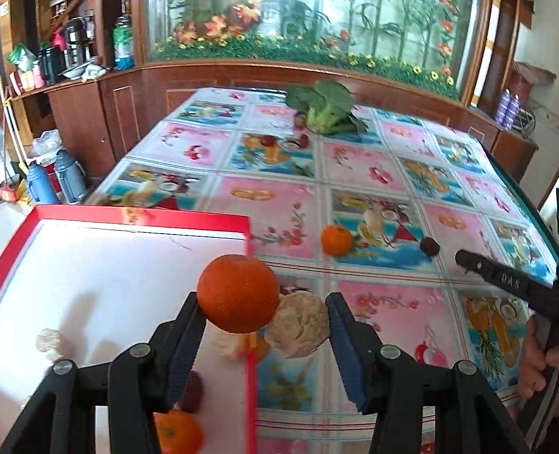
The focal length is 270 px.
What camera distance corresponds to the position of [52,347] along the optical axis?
4.98 inches

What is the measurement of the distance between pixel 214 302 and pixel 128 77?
4.857ft

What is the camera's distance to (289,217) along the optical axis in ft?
1.02

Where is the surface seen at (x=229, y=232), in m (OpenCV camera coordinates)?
(-0.049, 0.005, 0.269)

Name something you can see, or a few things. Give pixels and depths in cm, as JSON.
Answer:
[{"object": "pale walnut", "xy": [299, 325], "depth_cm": 9.9}, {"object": "red-rimmed white box", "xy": [142, 220], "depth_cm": 25.1}, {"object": "leafy green vegetable", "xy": [325, 108], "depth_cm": 45.7}, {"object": "dark date", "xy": [430, 246], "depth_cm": 28.3}, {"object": "fruit-print tablecloth", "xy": [378, 306], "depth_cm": 23.4}]

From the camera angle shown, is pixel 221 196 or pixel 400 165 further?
pixel 400 165

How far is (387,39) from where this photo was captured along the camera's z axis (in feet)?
3.53

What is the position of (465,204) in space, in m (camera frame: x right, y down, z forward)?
(0.311, -0.037, 0.381)

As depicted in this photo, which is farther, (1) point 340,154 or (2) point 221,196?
(1) point 340,154

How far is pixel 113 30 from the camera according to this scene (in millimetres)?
925

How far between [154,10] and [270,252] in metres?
1.46

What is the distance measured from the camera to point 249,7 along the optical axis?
3.194ft

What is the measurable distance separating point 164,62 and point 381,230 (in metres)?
1.35

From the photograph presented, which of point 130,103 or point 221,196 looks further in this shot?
point 130,103

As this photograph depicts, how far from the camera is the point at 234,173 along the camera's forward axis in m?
0.37

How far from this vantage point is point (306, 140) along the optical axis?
1.459ft

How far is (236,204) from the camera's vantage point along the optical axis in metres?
0.32

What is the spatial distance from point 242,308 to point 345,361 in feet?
0.14
